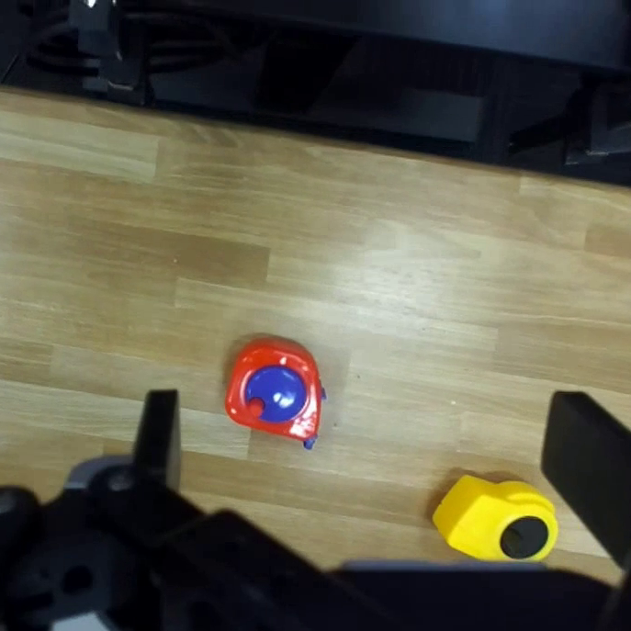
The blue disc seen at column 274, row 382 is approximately 35 millimeters in width.
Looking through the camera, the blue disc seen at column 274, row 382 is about 383 millimeters away.
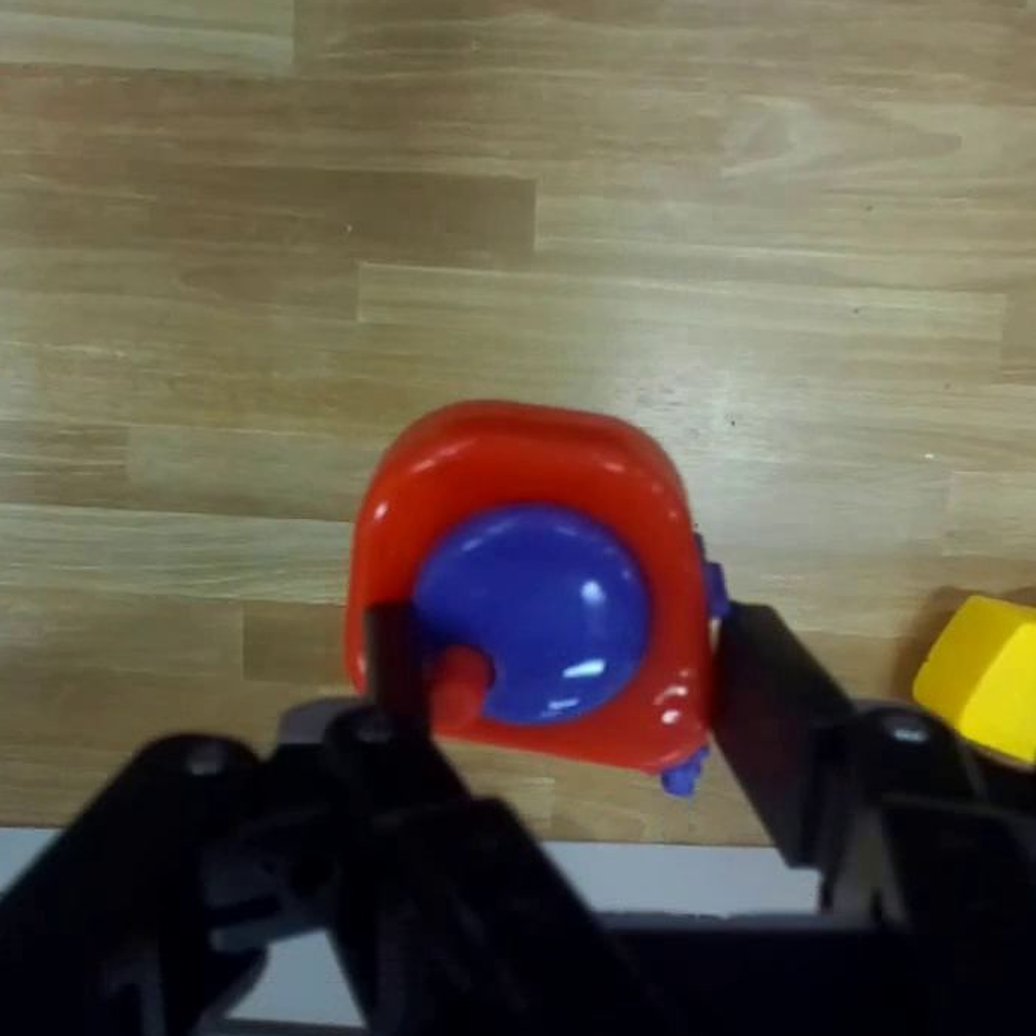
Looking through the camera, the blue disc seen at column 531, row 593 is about 157 millimeters away.
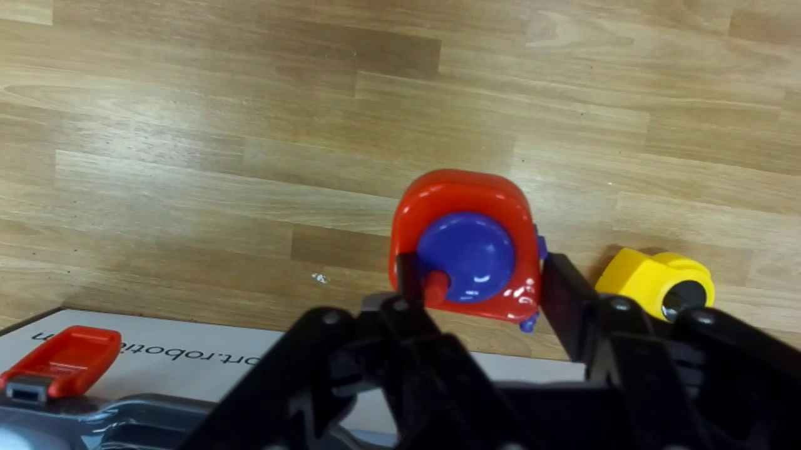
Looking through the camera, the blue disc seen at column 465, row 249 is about 157 millimeters away.
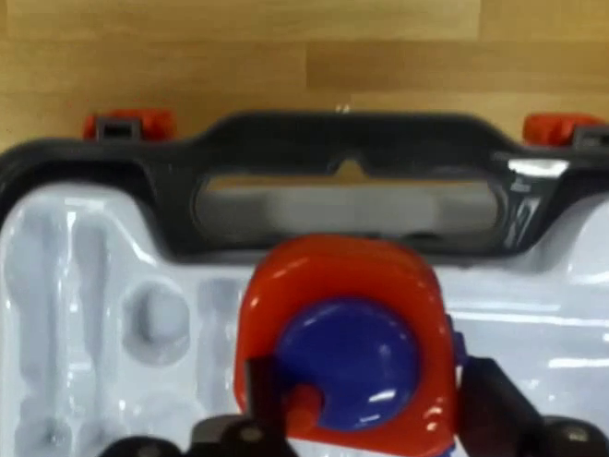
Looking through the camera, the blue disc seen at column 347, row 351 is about 156 millimeters away.
